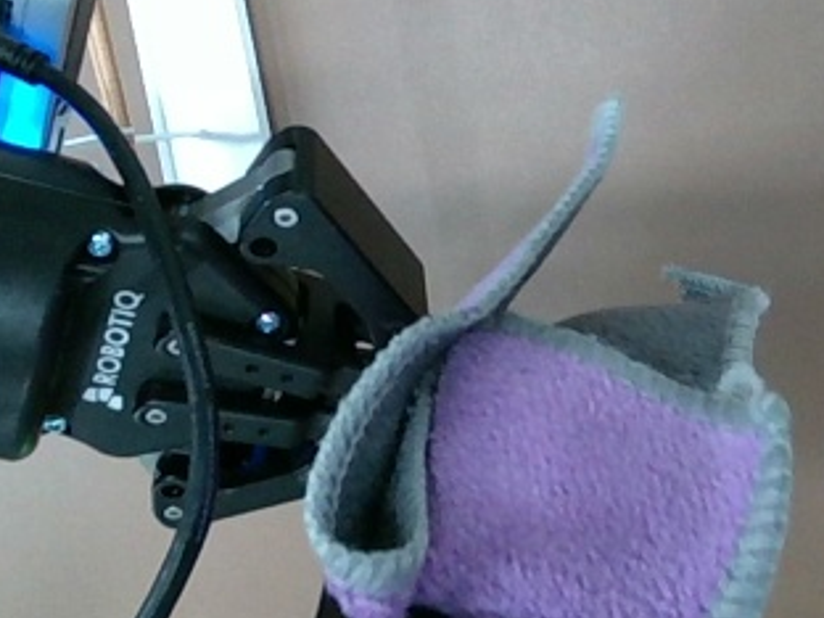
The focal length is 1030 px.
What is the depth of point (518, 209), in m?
0.570
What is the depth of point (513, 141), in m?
0.566
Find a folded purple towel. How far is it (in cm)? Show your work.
Location: (577, 489)
Opposite edges: (434, 318), (761, 614)
Span in pixels = sqrt((761 - 434)**2 + (614 - 318)**2) = 441 px
Actual span ~ 5.6 cm
Depth = focal length * actual span / span in pixels = 1030 * 5.6 / 441 = 13.1 cm
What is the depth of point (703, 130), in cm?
50.5
